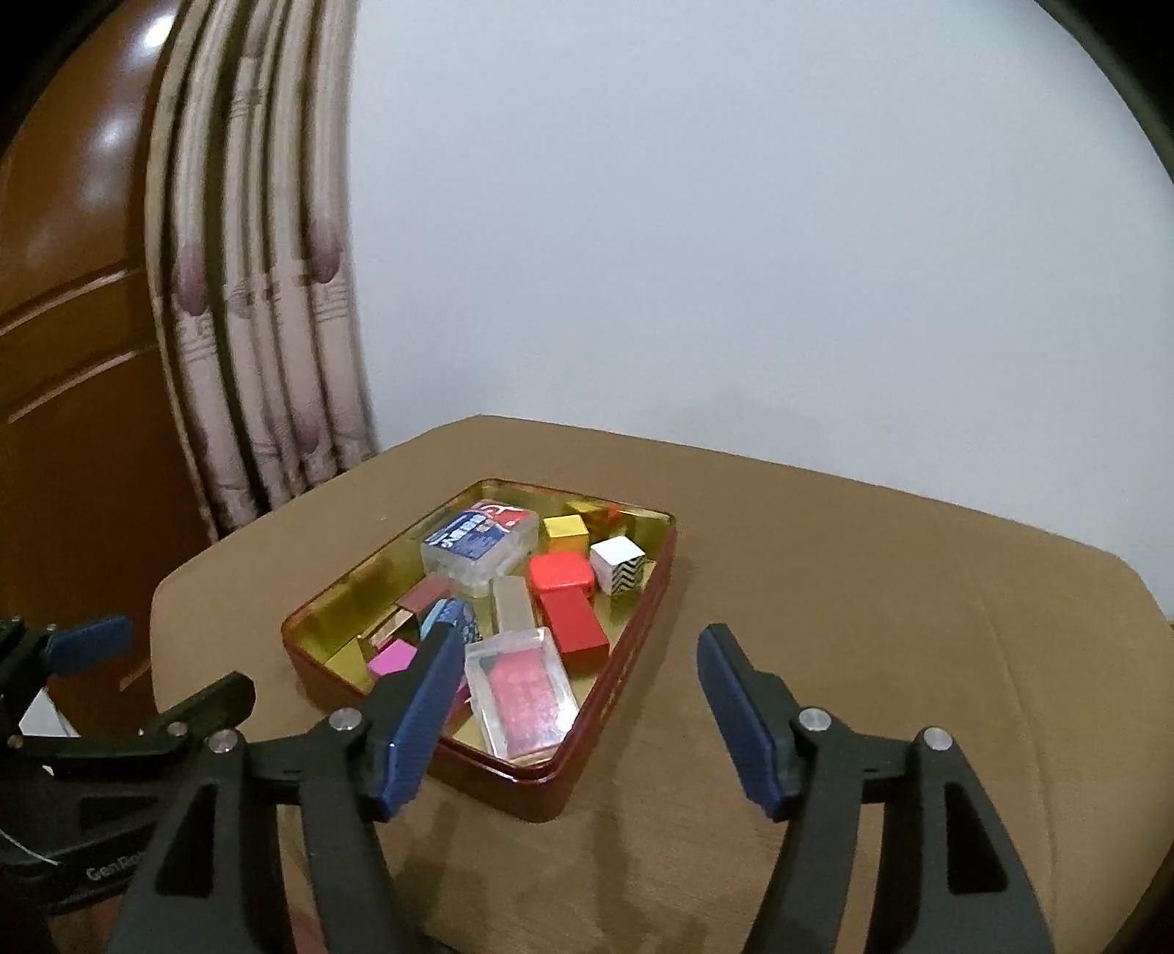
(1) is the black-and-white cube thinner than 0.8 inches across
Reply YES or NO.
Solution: NO
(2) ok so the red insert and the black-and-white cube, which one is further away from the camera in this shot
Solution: black-and-white cube
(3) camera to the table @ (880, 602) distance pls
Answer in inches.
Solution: 12
